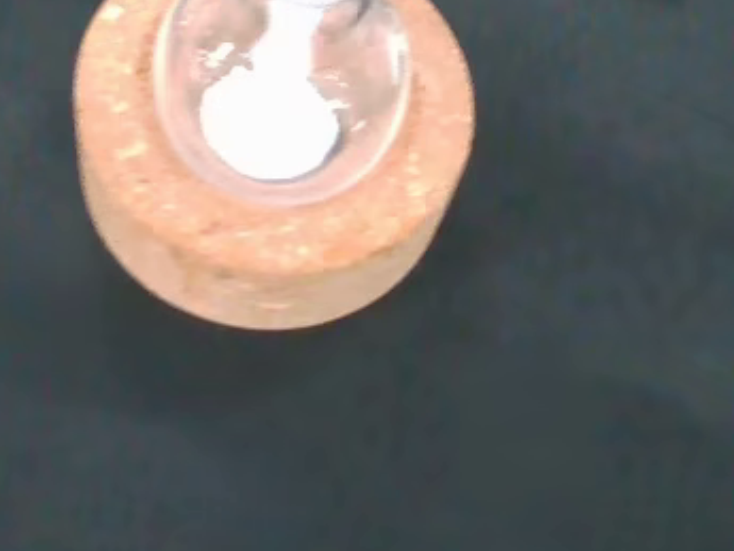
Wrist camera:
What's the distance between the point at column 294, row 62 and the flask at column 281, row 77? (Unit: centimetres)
0.4 cm.
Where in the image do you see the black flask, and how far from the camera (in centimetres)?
Not in view.
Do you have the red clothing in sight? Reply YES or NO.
NO.
